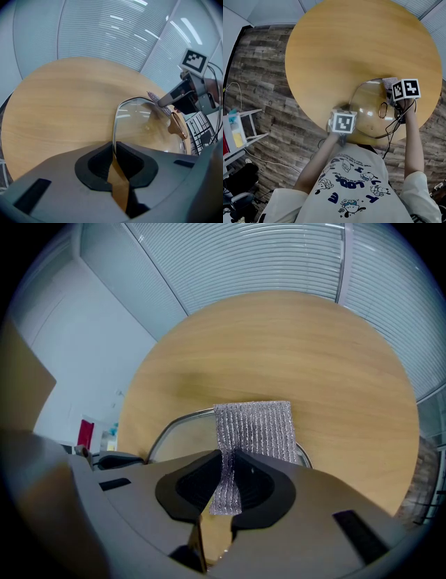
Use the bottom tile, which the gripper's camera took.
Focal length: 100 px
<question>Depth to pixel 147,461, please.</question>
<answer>6.9 inches</answer>
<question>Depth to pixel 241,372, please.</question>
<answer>7.6 inches</answer>
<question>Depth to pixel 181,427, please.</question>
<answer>7.2 inches</answer>
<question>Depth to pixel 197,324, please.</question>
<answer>14.5 inches</answer>
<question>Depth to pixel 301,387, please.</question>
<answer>5.8 inches</answer>
